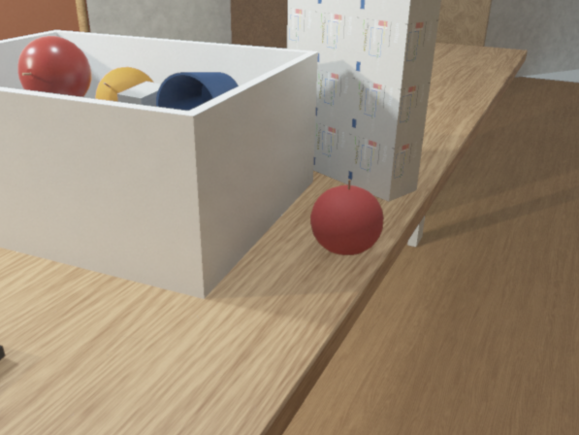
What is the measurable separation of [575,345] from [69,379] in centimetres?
149.1

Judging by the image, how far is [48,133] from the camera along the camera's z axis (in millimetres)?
501

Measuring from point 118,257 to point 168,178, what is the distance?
11.0 centimetres

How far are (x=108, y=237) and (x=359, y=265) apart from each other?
245 mm

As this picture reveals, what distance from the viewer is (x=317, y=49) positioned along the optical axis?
0.73m

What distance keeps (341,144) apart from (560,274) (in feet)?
4.69

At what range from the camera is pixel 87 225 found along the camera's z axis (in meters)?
0.53

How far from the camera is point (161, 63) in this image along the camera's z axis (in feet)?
2.51

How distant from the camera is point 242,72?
72.7 centimetres

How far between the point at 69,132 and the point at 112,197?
0.07 m

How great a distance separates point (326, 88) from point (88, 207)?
0.35 metres

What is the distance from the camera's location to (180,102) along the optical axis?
2.165ft

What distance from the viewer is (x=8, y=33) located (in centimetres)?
172.1

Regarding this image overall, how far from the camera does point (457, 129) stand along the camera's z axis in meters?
0.98

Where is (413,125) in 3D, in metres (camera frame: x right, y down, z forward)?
(0.149, -0.110, 0.689)

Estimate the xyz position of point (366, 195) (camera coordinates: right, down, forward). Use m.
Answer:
(0.076, -0.022, 0.565)

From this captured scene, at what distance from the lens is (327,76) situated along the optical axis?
0.73 meters

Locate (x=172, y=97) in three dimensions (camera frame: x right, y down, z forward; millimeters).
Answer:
(-133, -136, 645)
